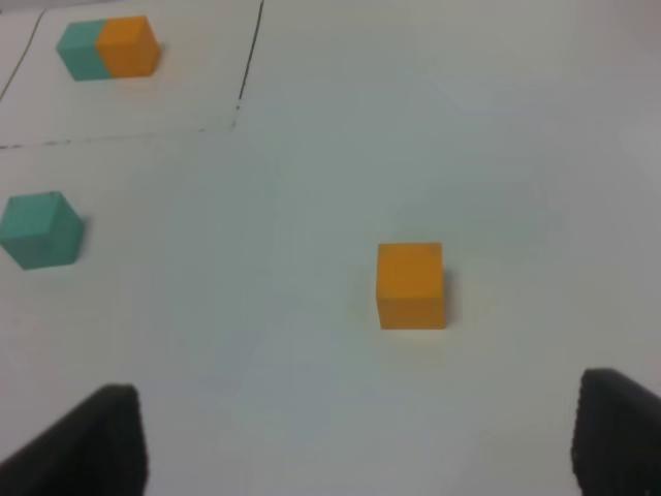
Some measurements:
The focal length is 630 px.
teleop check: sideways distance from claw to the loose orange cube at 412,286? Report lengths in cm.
5.3 cm to the right
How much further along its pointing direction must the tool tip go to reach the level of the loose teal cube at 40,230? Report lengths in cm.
32.3 cm
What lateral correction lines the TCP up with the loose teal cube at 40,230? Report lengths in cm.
19.8 cm to the left
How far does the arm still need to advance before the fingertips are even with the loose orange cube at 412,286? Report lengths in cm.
24.1 cm
